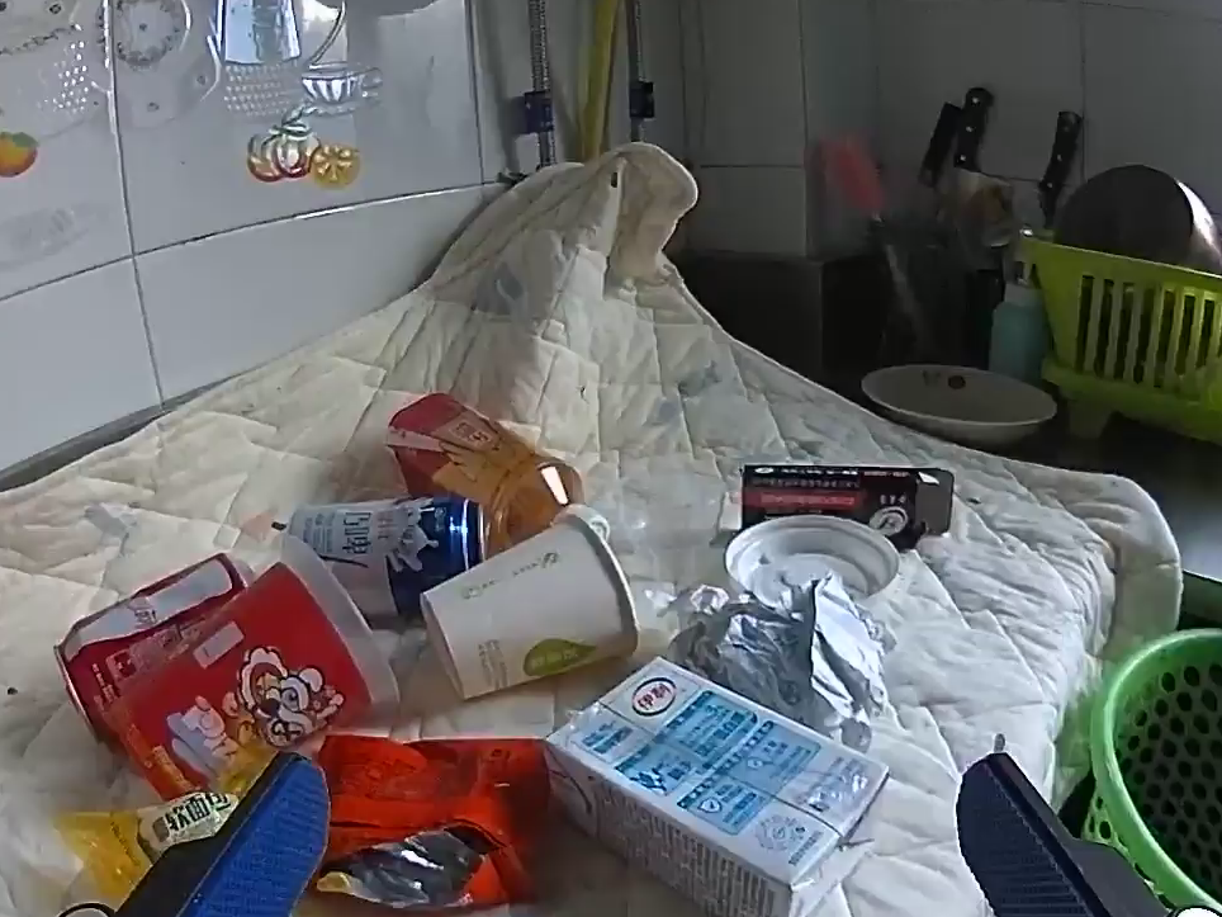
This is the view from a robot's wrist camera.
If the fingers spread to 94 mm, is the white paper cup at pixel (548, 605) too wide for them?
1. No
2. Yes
1. No
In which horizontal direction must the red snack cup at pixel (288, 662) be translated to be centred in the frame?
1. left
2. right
2. right
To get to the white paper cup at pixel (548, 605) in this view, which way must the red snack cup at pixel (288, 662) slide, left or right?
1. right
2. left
1. right
